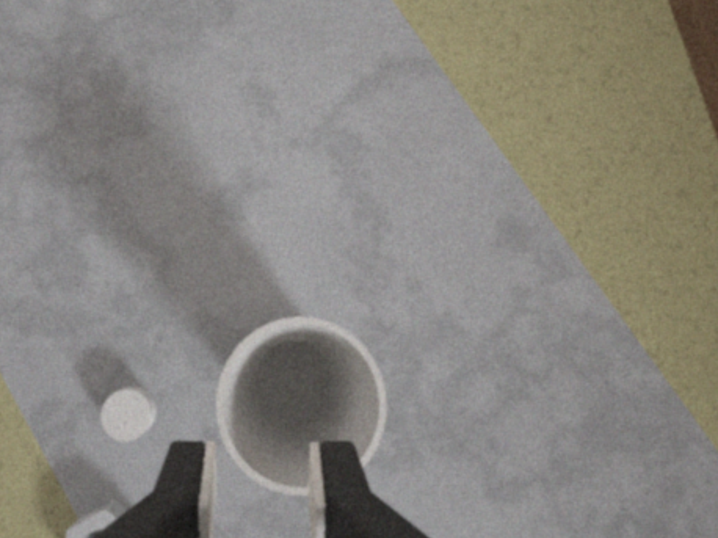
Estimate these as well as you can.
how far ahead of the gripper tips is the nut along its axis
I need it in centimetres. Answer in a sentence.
The forward offset of the nut from the gripper's fingertips along the tool axis is 15cm.
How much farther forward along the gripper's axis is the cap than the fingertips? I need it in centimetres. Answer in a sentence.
The forward offset of the cap from the gripper's fingertips along the tool axis is 18cm.
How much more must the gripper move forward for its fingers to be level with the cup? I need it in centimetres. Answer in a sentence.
Only counting the approach direction, the cup is forward of the fingertip plane by 19cm.
